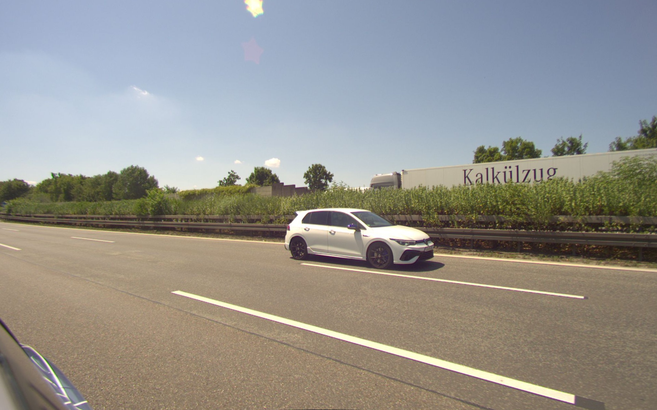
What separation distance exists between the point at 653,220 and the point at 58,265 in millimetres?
15327

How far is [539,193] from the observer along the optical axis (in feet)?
32.1

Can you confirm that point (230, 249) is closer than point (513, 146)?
Yes

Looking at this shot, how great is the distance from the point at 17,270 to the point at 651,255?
15.9 m

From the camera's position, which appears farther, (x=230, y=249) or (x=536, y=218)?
(x=230, y=249)

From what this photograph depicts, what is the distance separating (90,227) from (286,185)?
69.7 feet

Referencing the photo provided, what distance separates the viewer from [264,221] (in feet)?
36.4

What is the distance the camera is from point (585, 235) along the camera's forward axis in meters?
8.86

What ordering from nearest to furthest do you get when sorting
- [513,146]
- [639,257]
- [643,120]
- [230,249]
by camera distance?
[639,257], [230,249], [643,120], [513,146]

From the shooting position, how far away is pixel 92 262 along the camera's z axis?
9741mm

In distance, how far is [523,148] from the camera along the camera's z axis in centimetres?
3038

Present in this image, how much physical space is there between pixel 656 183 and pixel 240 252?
1161cm

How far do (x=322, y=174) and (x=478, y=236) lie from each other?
126ft

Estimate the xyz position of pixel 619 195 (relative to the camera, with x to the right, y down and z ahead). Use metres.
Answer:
(7.53, -0.20, 8.69)

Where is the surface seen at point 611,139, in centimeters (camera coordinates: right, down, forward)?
(2163, -469, 2561)

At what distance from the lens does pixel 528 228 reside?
1000 centimetres

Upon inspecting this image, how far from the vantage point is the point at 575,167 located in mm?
18260

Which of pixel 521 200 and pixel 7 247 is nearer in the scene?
pixel 521 200

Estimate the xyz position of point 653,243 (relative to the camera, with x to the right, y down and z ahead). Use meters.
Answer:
(7.78, 0.90, 8.04)

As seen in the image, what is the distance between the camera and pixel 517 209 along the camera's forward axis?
32.8ft

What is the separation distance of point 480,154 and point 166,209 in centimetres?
2715

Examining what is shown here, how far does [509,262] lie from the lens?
8180mm

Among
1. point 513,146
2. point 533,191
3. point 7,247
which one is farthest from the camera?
point 513,146
